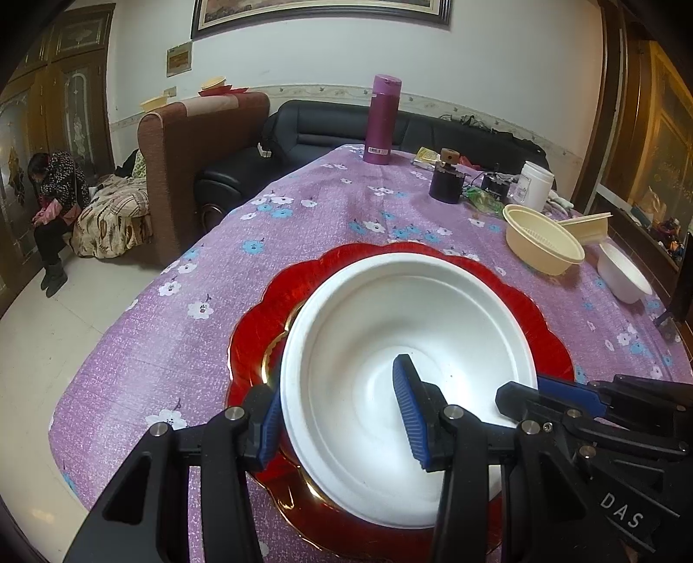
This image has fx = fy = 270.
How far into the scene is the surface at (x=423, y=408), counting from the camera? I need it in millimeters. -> 84
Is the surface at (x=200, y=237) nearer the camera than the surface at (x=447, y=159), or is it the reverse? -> surface at (x=447, y=159)
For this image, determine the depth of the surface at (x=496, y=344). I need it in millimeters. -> 139
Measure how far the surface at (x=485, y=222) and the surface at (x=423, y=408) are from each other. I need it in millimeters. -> 397
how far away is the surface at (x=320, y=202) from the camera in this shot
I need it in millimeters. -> 335
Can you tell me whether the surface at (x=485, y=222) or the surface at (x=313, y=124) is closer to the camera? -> surface at (x=485, y=222)
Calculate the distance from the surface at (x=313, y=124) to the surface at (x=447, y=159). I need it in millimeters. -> 1293
